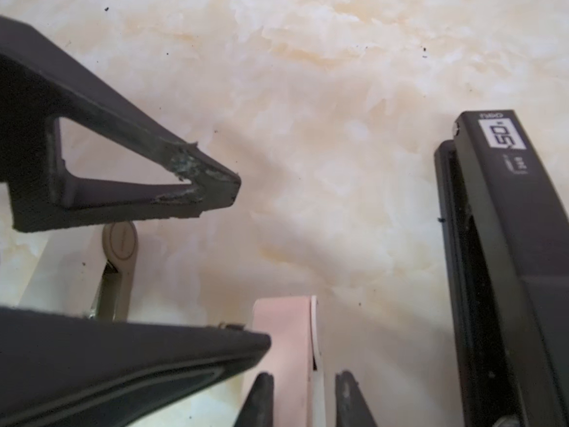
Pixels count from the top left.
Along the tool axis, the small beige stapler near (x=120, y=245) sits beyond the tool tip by eight centimetres.
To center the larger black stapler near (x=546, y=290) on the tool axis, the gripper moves seven centimetres to the right and two centimetres up.
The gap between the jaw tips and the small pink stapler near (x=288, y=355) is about two centimetres.
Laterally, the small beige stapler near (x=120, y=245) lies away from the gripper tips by nine centimetres to the left.
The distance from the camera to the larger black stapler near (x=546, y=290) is ten centimetres.
